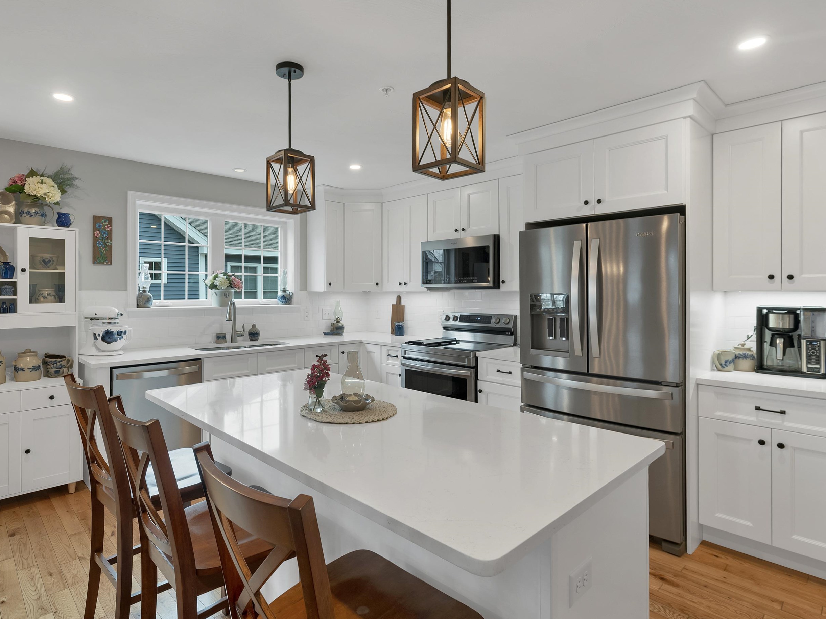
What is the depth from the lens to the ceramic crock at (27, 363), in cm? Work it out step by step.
Edge pixels: (27, 348), (27, 381)
True size across the view ≈ 22.7 cm
Apparent size = 381 - 348 = 33 px
Focal length ≈ 430 px
Depth = focal length · true size / apparent size = 430 · 22.7 / 33 = 295.8 cm
